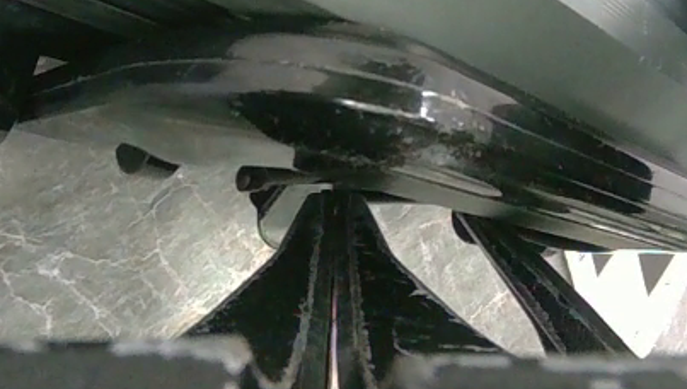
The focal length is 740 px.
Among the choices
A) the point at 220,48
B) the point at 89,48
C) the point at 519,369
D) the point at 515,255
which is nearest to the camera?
the point at 519,369

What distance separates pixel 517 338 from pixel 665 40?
6.75 inches

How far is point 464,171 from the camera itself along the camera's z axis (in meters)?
0.089

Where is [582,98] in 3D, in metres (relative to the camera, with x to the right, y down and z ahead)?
(0.038, -0.015, 0.115)

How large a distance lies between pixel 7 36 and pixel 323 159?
0.150 ft

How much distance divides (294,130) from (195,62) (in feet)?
0.043

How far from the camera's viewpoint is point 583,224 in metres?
0.123

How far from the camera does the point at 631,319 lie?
0.340 meters

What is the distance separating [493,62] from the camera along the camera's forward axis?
0.325ft

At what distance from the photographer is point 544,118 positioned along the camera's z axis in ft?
0.334

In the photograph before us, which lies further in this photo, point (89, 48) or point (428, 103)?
point (89, 48)

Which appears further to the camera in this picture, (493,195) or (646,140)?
(646,140)

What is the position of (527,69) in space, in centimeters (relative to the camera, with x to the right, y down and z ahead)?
(2.6, -1.8, 10.4)

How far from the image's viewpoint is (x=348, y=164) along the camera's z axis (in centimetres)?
8.6

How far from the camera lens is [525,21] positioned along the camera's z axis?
97 mm

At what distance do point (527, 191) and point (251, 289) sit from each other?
0.040 meters

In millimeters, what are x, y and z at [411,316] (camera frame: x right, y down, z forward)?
(8, 14, 88)

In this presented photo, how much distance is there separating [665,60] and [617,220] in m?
0.029

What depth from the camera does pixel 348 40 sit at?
3.16 inches

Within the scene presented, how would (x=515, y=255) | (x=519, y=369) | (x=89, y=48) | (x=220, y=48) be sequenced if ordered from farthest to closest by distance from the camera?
(x=515, y=255)
(x=89, y=48)
(x=220, y=48)
(x=519, y=369)

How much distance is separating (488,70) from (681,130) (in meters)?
0.059

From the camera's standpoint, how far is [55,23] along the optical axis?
3.84 inches

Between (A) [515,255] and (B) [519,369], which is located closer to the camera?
(B) [519,369]
